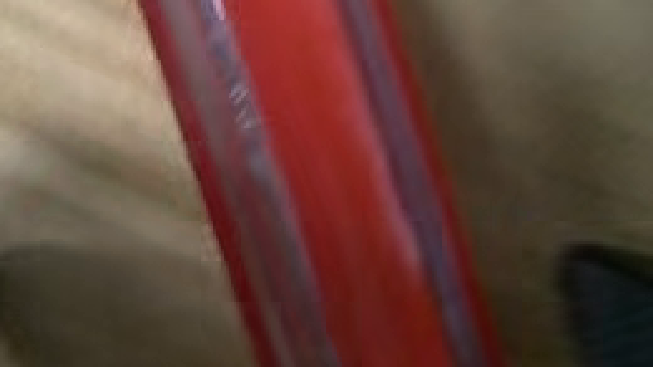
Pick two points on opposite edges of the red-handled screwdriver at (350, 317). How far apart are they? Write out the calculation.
Actual span ≈ 2.1 cm
Opposite edges: (254, 349), (476, 277)
Span in the image = √((476 − 254)² + (349 − 277)²) = 233 px
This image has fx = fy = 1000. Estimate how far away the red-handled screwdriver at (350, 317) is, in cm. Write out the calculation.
Depth = focal length × actual span ÷ span in the image = 1000 × 2.1 ÷ 233 = 9.0 cm
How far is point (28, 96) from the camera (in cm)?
10.6
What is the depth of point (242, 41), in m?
0.09
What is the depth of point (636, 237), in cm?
10.4
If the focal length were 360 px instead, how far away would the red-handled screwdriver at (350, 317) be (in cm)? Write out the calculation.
Depth = focal length × actual span ÷ span in the image = 360 × 2.1 ÷ 233 = 3.2 cm
